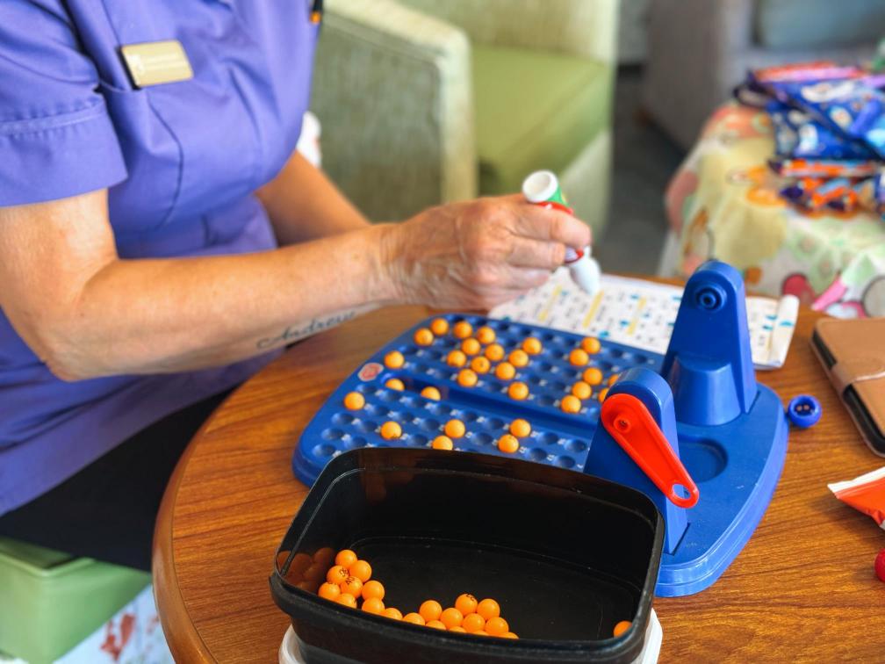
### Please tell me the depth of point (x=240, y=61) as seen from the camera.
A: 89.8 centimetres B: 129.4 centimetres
B: 129.4 centimetres

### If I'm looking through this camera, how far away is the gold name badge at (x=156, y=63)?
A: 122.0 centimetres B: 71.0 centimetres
A: 122.0 centimetres

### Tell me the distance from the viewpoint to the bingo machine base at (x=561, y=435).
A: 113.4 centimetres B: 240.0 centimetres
A: 113.4 centimetres

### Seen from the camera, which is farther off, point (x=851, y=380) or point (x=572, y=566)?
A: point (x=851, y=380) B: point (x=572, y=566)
A: point (x=851, y=380)

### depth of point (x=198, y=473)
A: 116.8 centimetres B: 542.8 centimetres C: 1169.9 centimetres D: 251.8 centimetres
A: 116.8 centimetres

